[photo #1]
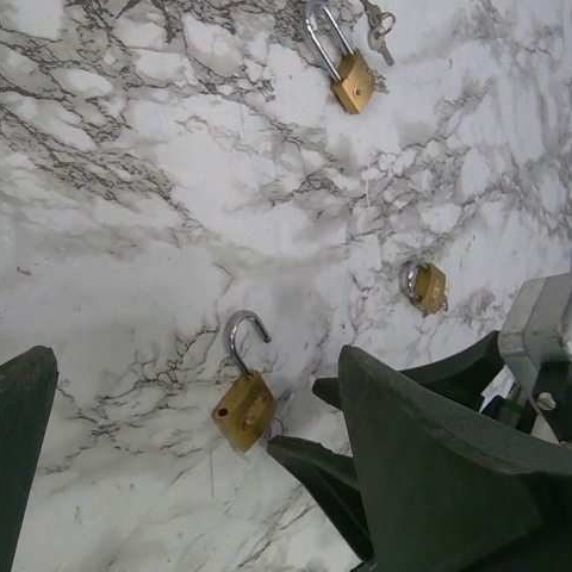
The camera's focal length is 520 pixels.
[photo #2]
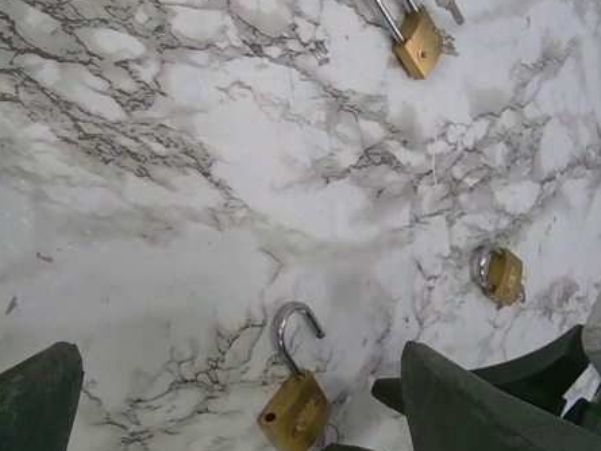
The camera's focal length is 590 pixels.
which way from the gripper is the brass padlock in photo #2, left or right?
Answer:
right
